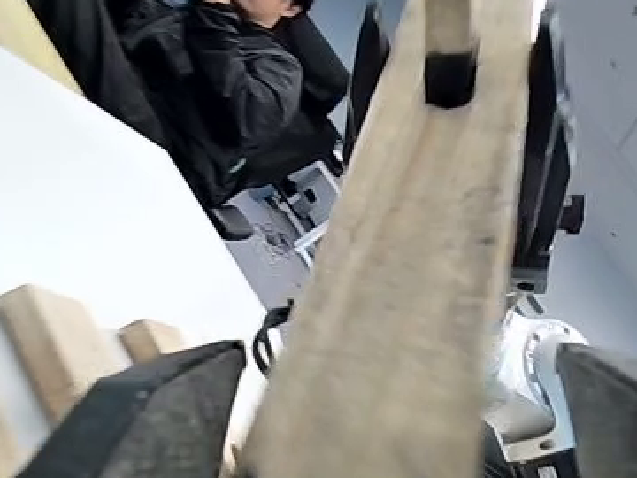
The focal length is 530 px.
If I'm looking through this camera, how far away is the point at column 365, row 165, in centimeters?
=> About 12.8cm
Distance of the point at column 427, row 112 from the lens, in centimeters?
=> About 13.6cm
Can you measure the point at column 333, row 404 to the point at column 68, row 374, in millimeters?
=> About 225mm
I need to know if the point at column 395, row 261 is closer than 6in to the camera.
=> Yes
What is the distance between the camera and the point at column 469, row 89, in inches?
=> About 5.4in
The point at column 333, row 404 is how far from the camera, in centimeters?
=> About 9.0cm
